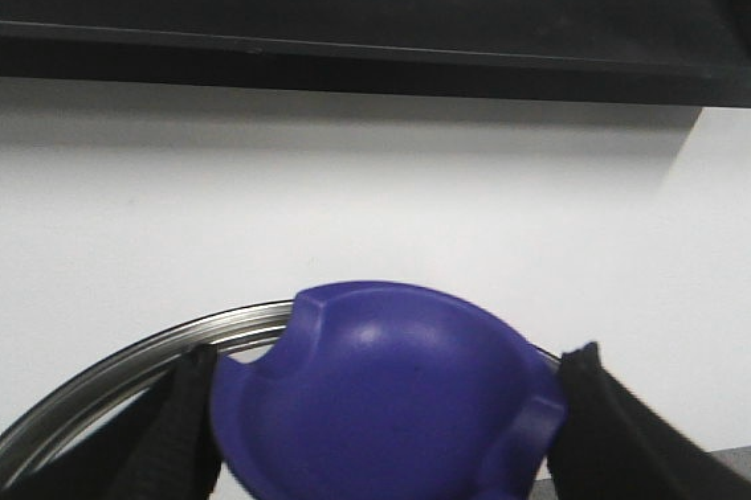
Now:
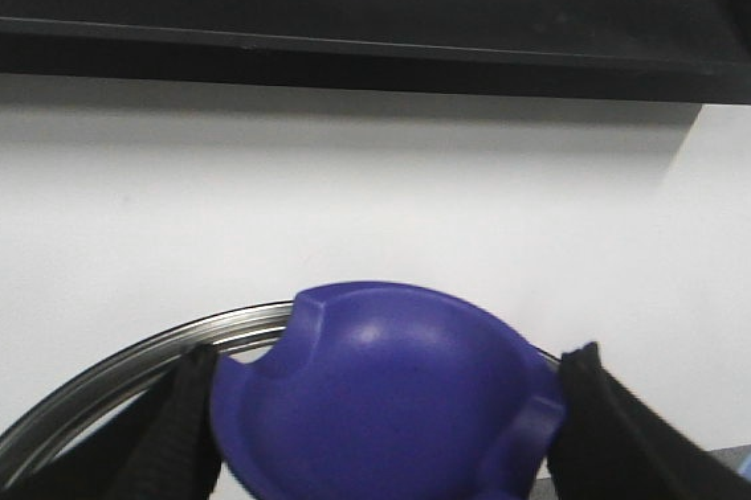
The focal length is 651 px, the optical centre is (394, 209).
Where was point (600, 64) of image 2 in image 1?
[601, 67]
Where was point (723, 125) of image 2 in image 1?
[724, 127]
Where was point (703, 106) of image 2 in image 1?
[703, 109]
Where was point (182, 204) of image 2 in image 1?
[185, 205]
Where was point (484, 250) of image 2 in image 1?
[484, 251]
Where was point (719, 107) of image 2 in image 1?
[719, 110]
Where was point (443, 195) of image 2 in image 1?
[444, 196]
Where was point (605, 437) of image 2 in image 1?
on the gripper
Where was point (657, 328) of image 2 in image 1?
[657, 329]
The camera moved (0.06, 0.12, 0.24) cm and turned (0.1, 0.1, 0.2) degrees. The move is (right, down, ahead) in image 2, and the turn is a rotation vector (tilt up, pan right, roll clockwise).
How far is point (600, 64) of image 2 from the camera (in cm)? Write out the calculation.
In image 1: (601, 67)
Lens distortion: small
Without the rotation = (601, 67) rotated by (-0.1, -0.1, -0.2) degrees = (599, 68)
Disparity in y = 68 − 64 = 4 px, too small to triangulate
Estimated depth ≈ 34.6 cm
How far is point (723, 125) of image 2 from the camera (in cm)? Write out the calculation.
In image 1: (724, 127)
Lens distortion: small
Without the rotation = (724, 127) rotated by (-0.1, -0.1, -0.2) degrees = (722, 127)
Disparity in y = 127 − 125 = 2 px, too small to triangulate
Estimated depth ≈ 45.9 cm
